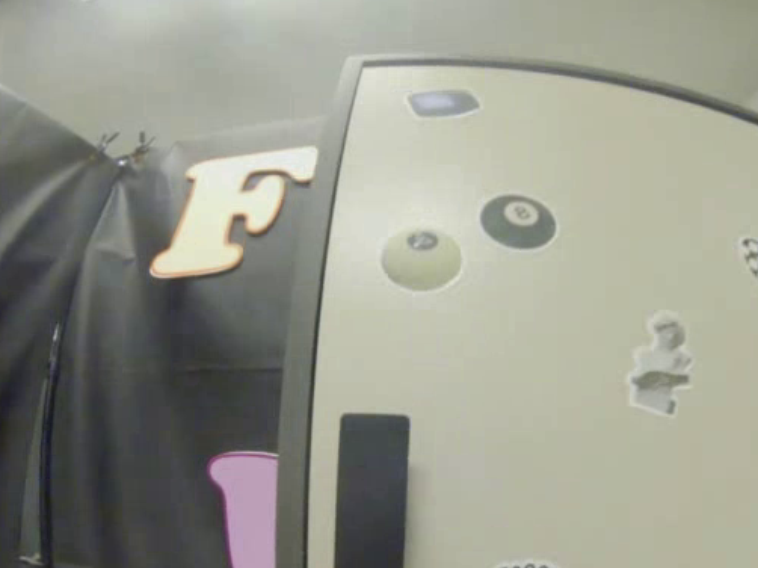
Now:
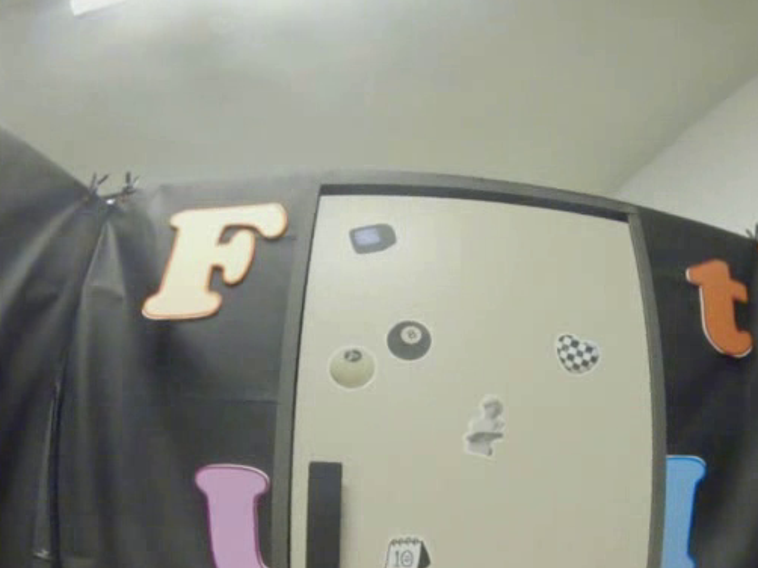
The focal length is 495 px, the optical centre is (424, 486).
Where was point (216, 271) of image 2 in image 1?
[238, 220]
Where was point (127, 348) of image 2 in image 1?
[133, 316]
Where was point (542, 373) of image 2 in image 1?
[729, 289]
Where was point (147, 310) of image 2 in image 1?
[156, 268]
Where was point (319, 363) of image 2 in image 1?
[362, 251]
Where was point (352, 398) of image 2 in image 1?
[421, 303]
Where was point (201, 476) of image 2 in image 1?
[216, 466]
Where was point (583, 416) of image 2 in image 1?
out of view
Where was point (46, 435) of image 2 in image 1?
[37, 419]
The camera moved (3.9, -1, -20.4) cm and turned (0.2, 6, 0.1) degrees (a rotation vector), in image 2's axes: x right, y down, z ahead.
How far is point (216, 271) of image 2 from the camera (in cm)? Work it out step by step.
In image 1: (238, 220)
Lens distortion: too large to triangulate
Depth ≈ 84.7 cm
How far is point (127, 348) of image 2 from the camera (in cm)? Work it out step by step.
In image 1: (133, 316)
Lens distortion: too large to triangulate
Depth ≈ 83.3 cm
